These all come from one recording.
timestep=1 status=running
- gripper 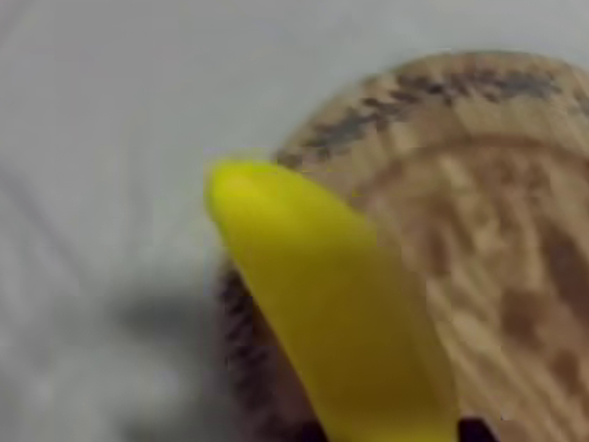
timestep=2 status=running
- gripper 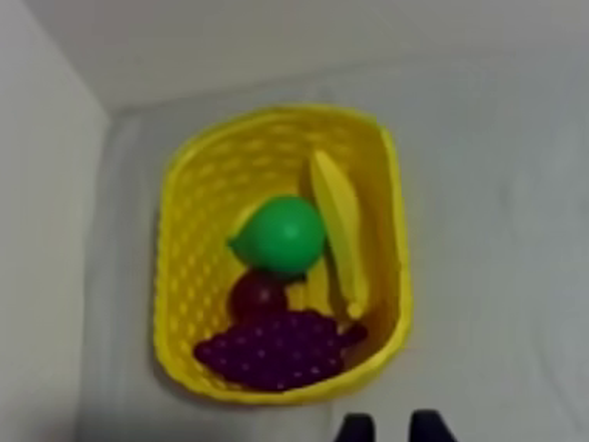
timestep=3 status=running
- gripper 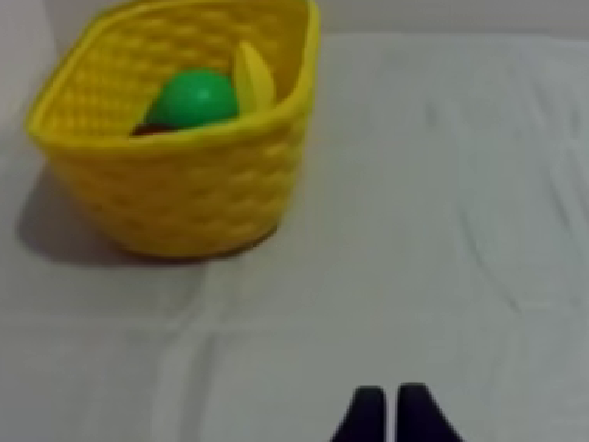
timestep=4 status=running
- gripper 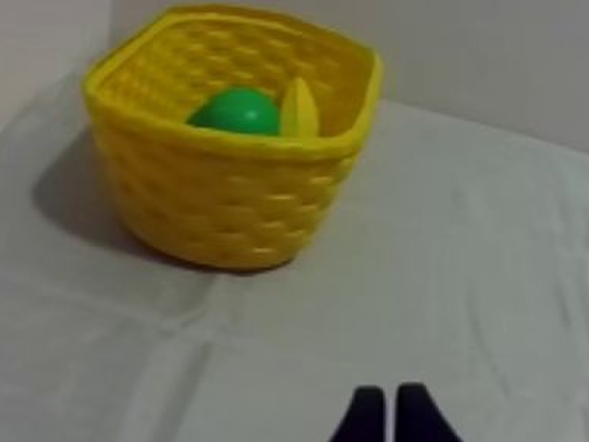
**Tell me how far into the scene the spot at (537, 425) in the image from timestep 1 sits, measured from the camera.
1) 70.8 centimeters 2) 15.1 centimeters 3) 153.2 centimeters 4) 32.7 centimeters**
4) 32.7 centimeters

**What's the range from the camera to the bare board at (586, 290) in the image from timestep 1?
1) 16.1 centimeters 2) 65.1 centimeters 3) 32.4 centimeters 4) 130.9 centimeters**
3) 32.4 centimeters

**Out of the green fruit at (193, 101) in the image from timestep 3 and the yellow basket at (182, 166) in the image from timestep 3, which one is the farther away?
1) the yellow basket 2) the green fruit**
2) the green fruit

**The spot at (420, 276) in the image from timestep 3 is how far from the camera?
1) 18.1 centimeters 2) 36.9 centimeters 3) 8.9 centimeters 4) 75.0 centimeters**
2) 36.9 centimeters

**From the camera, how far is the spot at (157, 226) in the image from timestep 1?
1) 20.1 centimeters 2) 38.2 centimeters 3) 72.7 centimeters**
2) 38.2 centimeters

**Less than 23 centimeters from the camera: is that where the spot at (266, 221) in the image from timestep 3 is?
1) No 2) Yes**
1) No

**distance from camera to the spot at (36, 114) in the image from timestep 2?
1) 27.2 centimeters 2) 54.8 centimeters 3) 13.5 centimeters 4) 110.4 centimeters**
2) 54.8 centimeters

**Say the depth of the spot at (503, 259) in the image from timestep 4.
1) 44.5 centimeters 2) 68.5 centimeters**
1) 44.5 centimeters

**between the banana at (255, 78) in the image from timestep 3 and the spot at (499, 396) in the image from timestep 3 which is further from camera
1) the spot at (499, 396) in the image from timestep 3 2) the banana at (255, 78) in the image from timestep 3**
2) the banana at (255, 78) in the image from timestep 3

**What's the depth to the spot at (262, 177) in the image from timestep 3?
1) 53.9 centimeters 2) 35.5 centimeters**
2) 35.5 centimeters

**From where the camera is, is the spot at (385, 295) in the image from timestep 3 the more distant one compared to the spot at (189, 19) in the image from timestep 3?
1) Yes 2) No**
2) No

